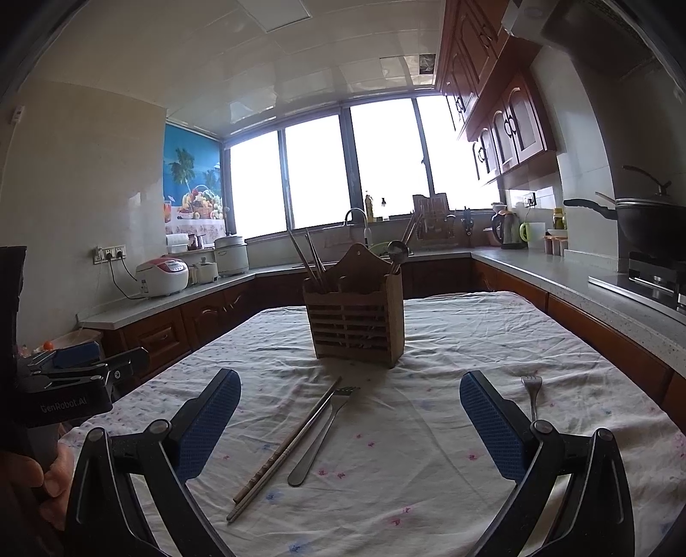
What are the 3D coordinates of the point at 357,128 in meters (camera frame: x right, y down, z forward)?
(0.081, -1.542, 2.109)

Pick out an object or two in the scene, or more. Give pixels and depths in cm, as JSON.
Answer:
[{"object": "wooden holder", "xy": [356, 319], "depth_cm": 39.5}, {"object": "whole fork", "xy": [320, 437], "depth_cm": 24.7}, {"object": "ladle", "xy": [397, 251], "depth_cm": 37.6}]

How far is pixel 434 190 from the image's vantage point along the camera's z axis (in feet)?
6.787

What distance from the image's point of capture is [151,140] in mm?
1291

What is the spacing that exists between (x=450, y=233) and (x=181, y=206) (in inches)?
85.52

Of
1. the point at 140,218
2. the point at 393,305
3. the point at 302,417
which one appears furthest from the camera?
the point at 140,218

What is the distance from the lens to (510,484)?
0.451 feet

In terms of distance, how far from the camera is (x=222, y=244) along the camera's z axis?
1.808 meters

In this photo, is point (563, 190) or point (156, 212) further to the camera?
point (156, 212)

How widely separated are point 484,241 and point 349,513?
1975 mm

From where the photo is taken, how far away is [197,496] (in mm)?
154

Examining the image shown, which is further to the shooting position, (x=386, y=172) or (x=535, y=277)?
(x=386, y=172)

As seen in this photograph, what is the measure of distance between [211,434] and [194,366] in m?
0.459

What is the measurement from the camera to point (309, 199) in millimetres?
2354

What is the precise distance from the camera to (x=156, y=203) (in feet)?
4.741

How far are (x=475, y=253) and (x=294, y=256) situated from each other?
1.525m

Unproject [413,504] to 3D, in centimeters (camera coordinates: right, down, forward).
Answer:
(5.0, 16.0, 14.9)

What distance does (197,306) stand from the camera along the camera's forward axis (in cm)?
122.5
